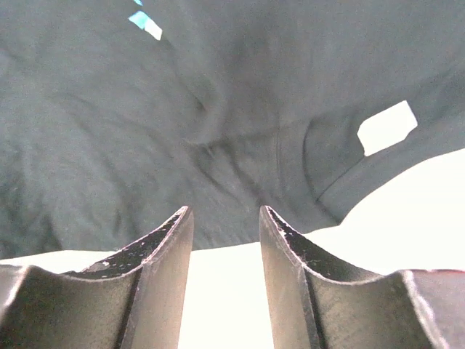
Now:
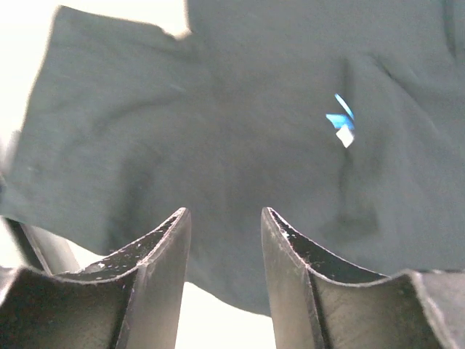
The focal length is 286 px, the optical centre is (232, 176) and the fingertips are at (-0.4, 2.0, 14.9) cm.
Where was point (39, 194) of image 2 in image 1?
out of view
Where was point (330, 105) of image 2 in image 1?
[128, 8]
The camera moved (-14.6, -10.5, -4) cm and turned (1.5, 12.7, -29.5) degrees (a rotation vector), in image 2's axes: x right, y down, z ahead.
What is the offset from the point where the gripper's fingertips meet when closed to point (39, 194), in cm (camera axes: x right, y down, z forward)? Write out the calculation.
In image 1: out of view, so can't triangulate
Depth by eye ≈ 24.8 cm
Right of the camera ≈ -17.0 cm
Down from the camera ≈ 1.5 cm
From the fingertips = (right, down, depth) − fingertips = (-17.0, 1.5, 24.8) − (-0.4, 2.0, 14.9) = (-16.6, -0.5, 9.9) cm
Is that point where the fingertips would close? no
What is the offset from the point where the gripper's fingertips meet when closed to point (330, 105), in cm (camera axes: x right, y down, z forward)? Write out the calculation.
In image 1: (128, 8)
Lens distortion: small
With the camera's turn undone = (128, 8) rotated by (-1.5, -12.7, 29.5) degrees = (160, -41)
Disparity in x = 160 − 330 = -170 px
Pixels from centre = 160 − 232 = -72 px
Depth = (focal length × move right − pixels from centre × move ahead) ÷ disparity = (286 × (-14.6) − (-72) × (-4)) ÷ (-170) = (-4175.6 − 288) ÷ (-170) = -4463.6 ÷ (-170) = 26.3 cm
Right of the camera = (x − centre x) × depth ÷ focal length = (330 − 232) × 26.3 ÷ 286 = 9.0 cm
Down from the camera = (y − centre y) × depth ÷ focal length = (105 − 176) × 26.3 ÷ 286 = -6.5 cm
From the fingertips = (right, down, depth) − fingertips = (9.0, -6.5, 26.3) − (-0.4, 2.0, 14.9) = (9.4, -8.5, 11.4) cm
Is that point where the fingertips would close? no
